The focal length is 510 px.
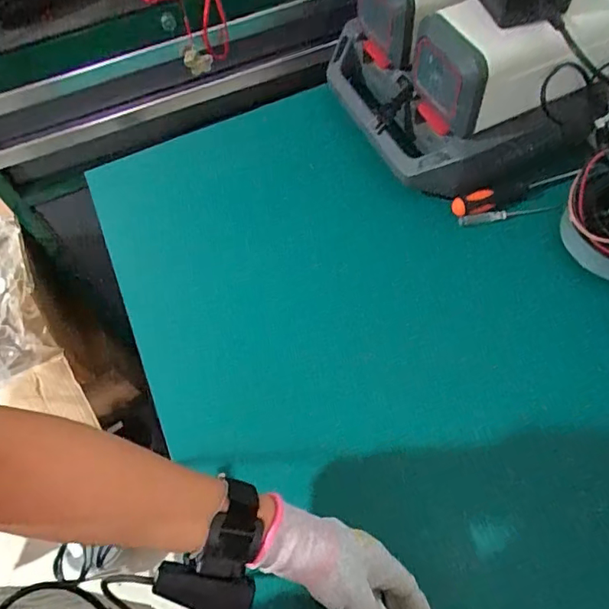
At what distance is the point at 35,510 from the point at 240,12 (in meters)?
0.670

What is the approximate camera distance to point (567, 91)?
0.552 metres

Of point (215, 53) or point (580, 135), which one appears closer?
point (580, 135)

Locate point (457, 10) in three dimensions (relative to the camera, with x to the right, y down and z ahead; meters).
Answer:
(0.157, -0.302, 0.519)

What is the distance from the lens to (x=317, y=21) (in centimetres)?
76.0

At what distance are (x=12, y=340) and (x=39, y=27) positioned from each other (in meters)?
0.546

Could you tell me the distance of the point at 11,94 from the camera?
2.088ft

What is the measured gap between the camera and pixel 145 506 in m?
0.306

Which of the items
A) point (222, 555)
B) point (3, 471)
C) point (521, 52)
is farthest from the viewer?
point (521, 52)

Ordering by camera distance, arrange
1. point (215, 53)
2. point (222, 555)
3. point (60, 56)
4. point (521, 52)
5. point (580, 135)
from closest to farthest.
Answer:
point (222, 555) → point (521, 52) → point (580, 135) → point (60, 56) → point (215, 53)

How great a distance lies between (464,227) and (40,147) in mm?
604

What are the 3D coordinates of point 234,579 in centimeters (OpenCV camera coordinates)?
(-4.9, 19.3, 35.5)

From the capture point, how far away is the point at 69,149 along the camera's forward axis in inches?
29.76

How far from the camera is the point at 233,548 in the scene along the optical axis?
334 mm

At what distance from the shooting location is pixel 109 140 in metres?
0.776

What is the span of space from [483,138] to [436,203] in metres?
0.087

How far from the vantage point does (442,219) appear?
60.4 cm

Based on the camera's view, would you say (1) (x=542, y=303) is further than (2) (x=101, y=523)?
Yes

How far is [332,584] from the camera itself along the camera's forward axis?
0.346 meters

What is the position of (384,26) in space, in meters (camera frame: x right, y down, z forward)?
(0.097, -0.337, 0.614)

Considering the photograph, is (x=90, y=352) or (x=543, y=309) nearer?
(x=543, y=309)

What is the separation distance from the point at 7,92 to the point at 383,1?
469 mm

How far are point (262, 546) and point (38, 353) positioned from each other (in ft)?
2.525
